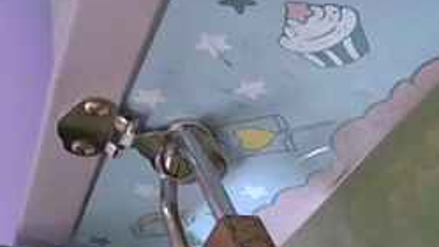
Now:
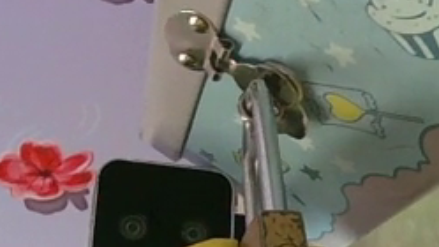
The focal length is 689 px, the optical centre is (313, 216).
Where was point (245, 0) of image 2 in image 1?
moved
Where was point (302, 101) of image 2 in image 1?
moved
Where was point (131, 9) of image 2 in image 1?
out of view
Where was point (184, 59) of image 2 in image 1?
moved
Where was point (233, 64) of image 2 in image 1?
moved
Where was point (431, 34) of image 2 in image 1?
moved
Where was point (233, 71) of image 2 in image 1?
moved
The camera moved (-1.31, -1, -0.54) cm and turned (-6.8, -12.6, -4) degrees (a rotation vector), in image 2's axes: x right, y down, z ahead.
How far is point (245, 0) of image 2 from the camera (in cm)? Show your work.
Match in image 1: it moved, so can't triangulate
Depth ~ 13.2 cm
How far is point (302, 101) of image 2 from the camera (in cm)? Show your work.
Match in image 1: it moved, so can't triangulate
Depth ~ 15.1 cm
